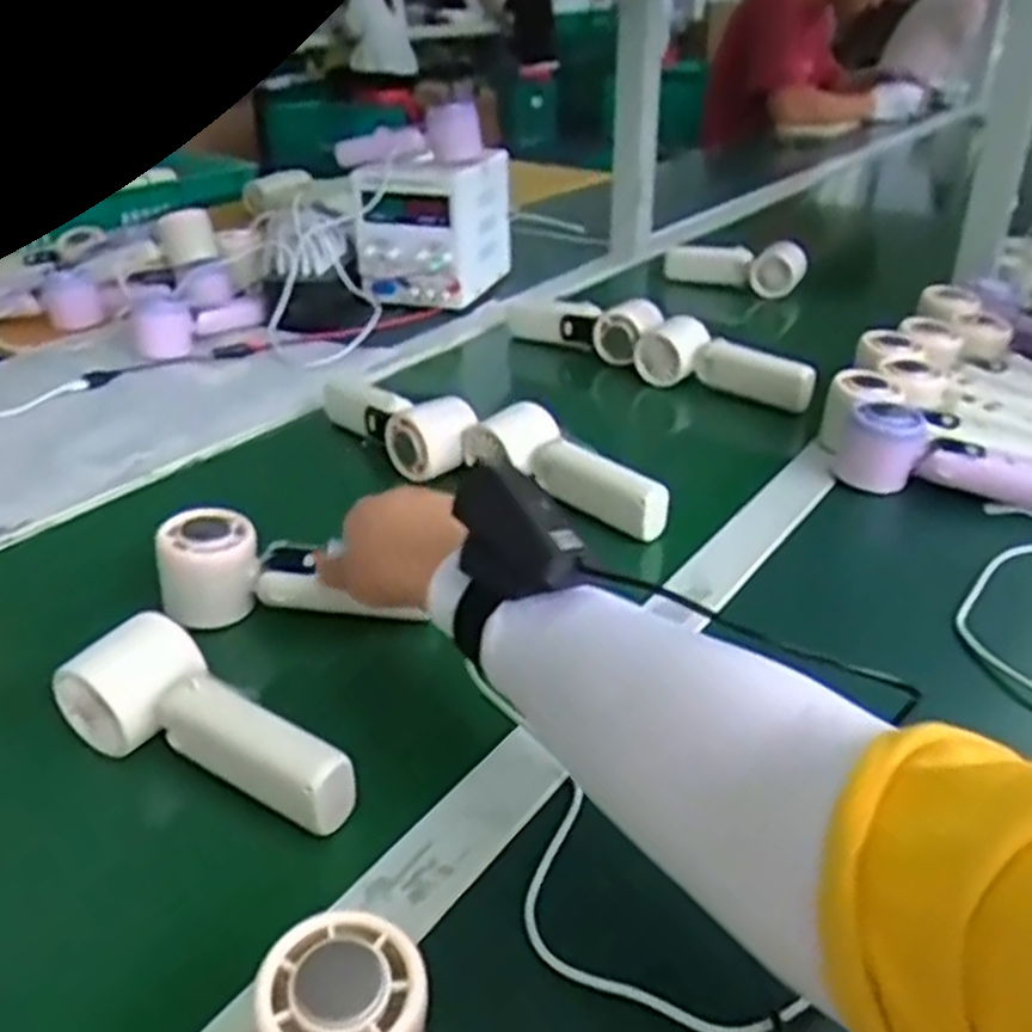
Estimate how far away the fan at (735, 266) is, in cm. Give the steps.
Edges: (664, 275), (807, 267)
Real span ≈ 18.6 cm
Apparent span = √((807 - 664)² + (275 - 267)²) = 143 px
Focal length ≈ 950 px
Distance = focal length · real span / apparent span = 950 · 18.6 / 143 = 123.6 cm
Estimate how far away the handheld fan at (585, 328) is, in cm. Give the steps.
Edges: (506, 320), (664, 320)
Real span ≈ 17.1 cm
Apparent span = 664 - 506 = 158 px
Distance = focal length · real span / apparent span = 950 · 17.1 / 158 = 102.8 cm
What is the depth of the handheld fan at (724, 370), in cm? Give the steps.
Edges: (635, 345), (816, 380)
Real span ≈ 17.4 cm
Apparent span = √((816 - 635)² + (380 - 345)²) = 184 px
Distance = focal length · real span / apparent span = 950 · 17.4 / 184 = 89.8 cm
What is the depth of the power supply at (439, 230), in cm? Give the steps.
Edges: (430, 159), (430, 307)
Real span ≈ 18.1 cm
Apparent span = 307 - 159 = 148 px
Distance = focal length · real span / apparent span = 950 · 18.1 / 148 = 116.2 cm
